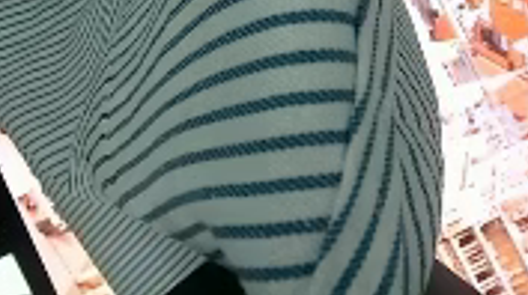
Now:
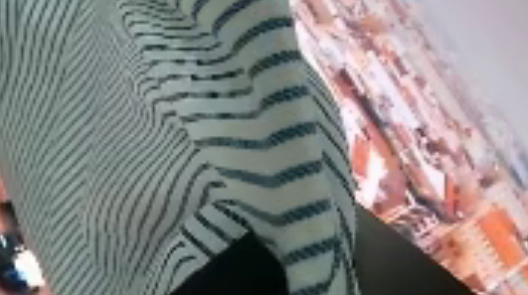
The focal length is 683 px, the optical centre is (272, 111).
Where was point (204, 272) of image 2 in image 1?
on the gripper
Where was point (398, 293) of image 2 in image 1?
on the gripper
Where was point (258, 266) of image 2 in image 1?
on the gripper
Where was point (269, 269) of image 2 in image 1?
on the gripper
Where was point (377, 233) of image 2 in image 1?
on the gripper
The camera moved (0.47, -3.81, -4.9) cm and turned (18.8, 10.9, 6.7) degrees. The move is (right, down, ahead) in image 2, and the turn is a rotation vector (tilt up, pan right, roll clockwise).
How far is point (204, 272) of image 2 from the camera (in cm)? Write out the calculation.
Match in image 1: it moves with the camera, so can't triangulate
Estimated depth ~ 11.9 cm
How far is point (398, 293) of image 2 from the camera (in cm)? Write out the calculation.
Match in image 1: it moves with the camera, so can't triangulate
Estimated depth ~ 11.3 cm
